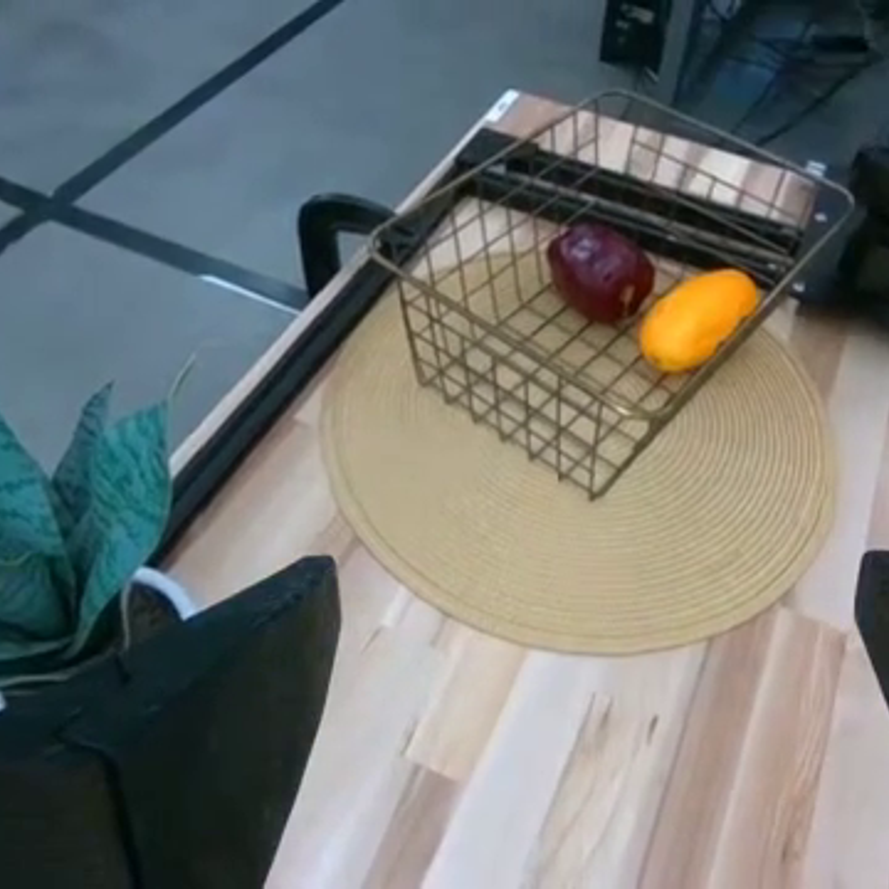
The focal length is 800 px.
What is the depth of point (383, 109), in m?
2.52
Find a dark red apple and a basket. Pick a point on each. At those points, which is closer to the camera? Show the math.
Dark red apple: pixel (603, 272), depth ≈ 60.4 cm
Basket: pixel (719, 208), depth ≈ 73.4 cm
Depths: 60.4 < 73.4
Closer: dark red apple
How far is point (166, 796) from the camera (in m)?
0.07
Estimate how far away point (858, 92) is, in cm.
266.3
